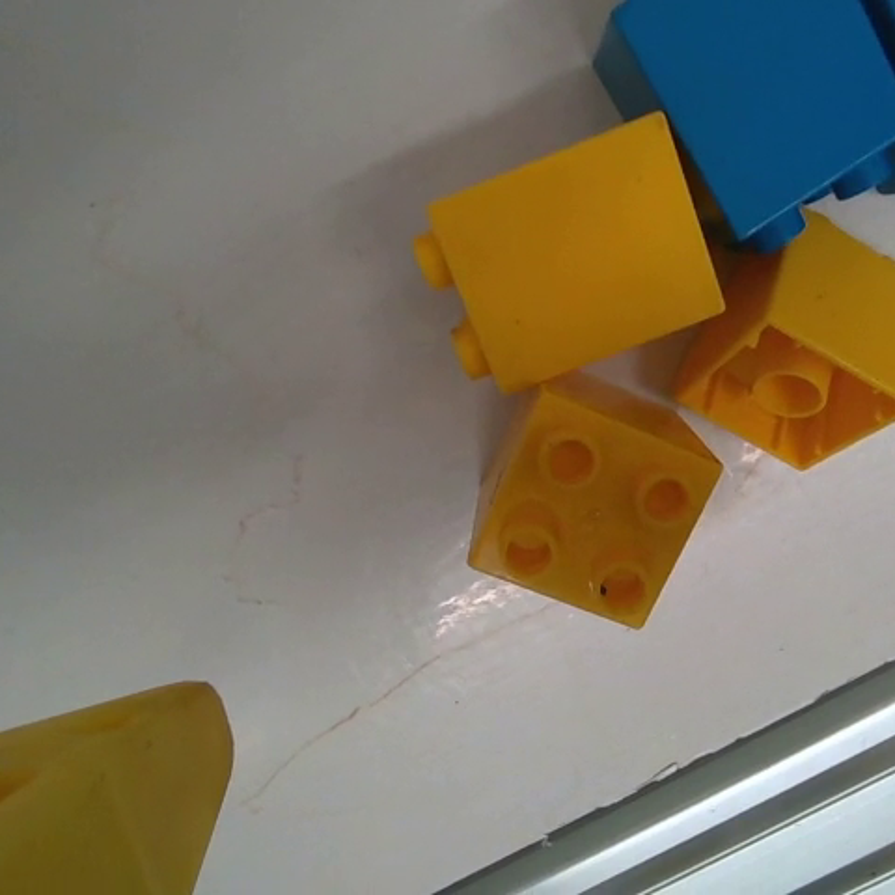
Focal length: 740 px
[request] With a horizontal ruler's zero at the left edge of the photo, which has the smaller reading, the orange-yellow lego at [810, 362] or the yellow lego at [575, 256]?
[reply] the yellow lego
[request] Suppose something hits the orange-yellow lego at [810, 362] on the side next to the yellow lego at [575, 256]. Does the orange-yellow lego at [810, 362] move left or right in the image?
[reply] right
